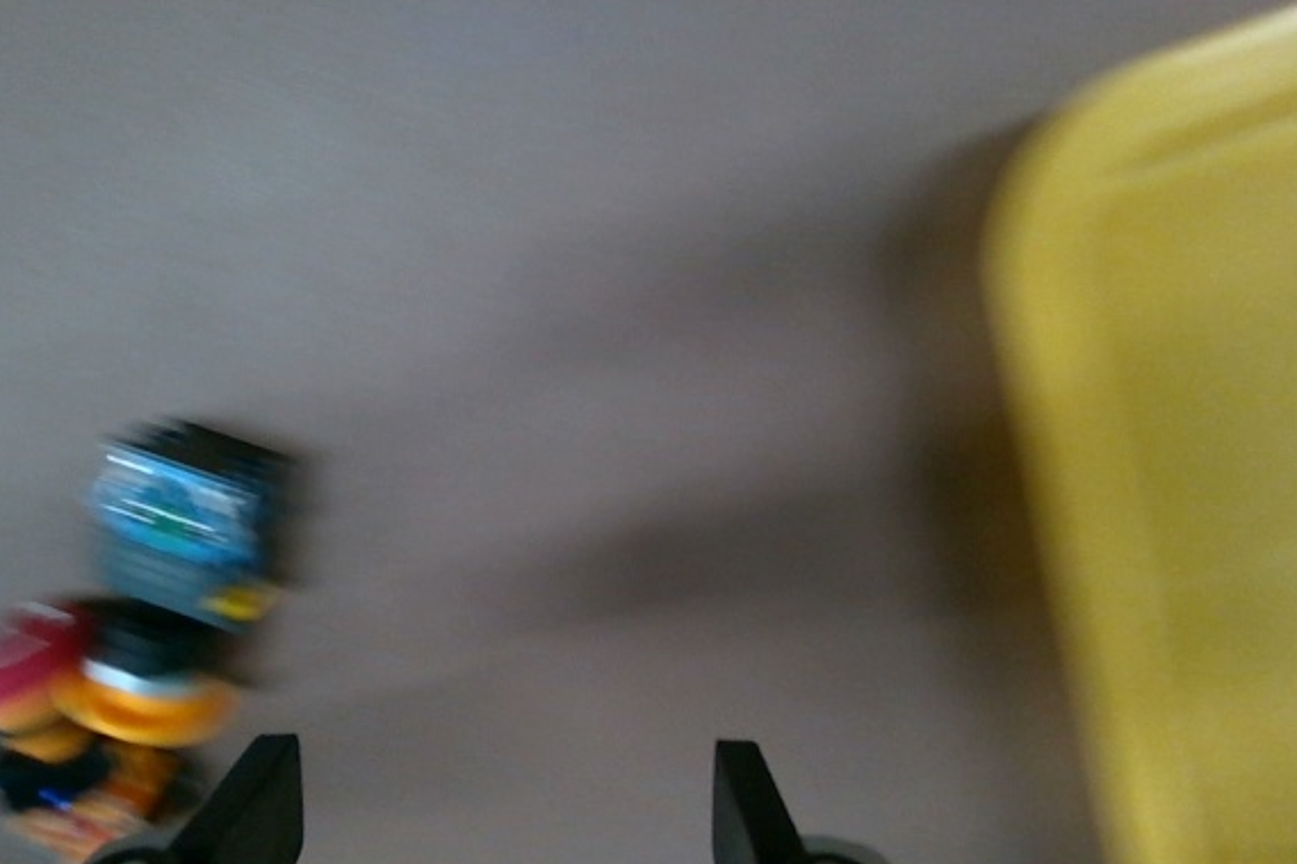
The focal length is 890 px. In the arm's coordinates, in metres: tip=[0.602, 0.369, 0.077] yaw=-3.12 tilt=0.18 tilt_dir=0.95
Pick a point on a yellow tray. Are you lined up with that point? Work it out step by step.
Yellow tray: pixel (1143, 240)
Where the gripper would land: (563, 592)
Gap right in the picture ≈ 0.138 m
Gap up in the picture ≈ 0.094 m
Picture right, in the arm's axes = (cos(yaw), sin(yaw)) = (cos(-3.12), sin(-3.12)) = (-1.000, -0.022)
Picture up, in the arm's axes = (-sin(yaw), cos(yaw)) = (0.022, -1.000)
Move = gap right * picture right + gap up * picture up = 0.138 * (-1.000, -0.022) + 0.094 * (0.022, -1.000) = (-0.136, -0.097) m
Target = tip + move = (0.602, 0.369) + (-0.136, -0.097) = (0.466, 0.272) m
Length of the move = sqrt((-0.136)^2 + (-0.097)^2) = 0.167 m
Lined up (within 0.02 m)? 0.167 >= 0.02, so no
